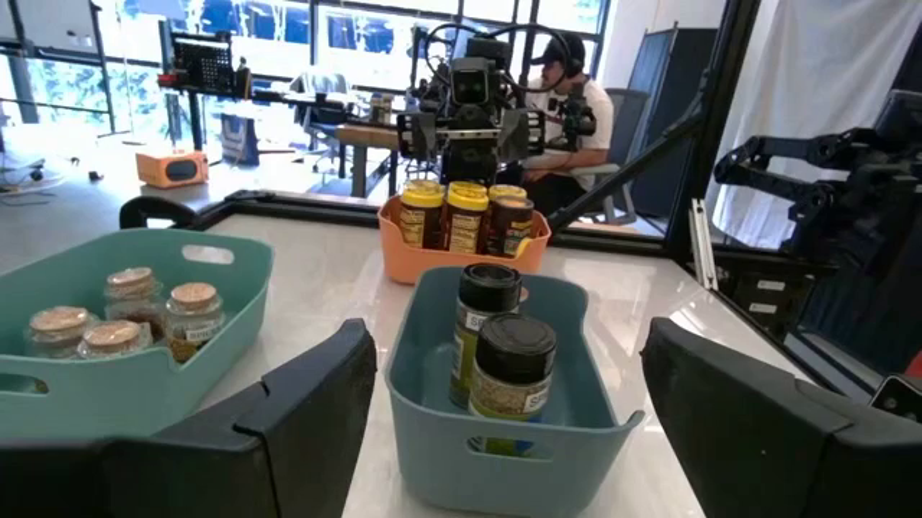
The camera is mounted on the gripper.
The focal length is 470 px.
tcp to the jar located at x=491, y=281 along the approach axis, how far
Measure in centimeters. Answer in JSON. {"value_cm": 21.9}
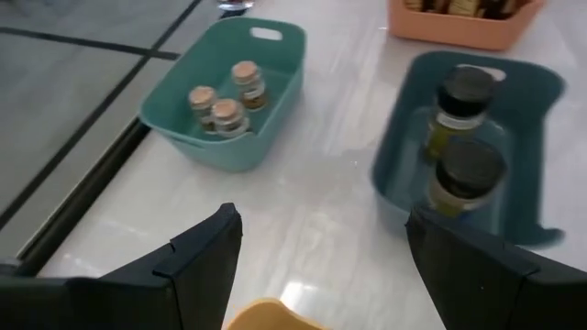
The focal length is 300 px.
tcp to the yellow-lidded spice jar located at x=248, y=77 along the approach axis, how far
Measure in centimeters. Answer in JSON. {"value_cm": 28.7}
